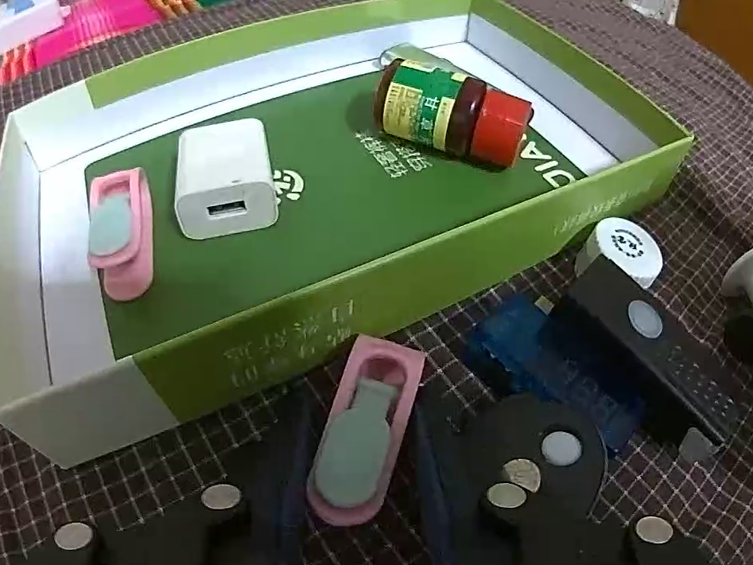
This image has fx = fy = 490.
If the red-capped bottle located at (x=451, y=108) is dragged toward the white charger, which side of the red-capped bottle located at (x=451, y=108) leads, left or right?
Answer:
left
The white charger never gets reached by a sideways scan starting at the image centre if the scan goes which way, right or left?
Answer:
right
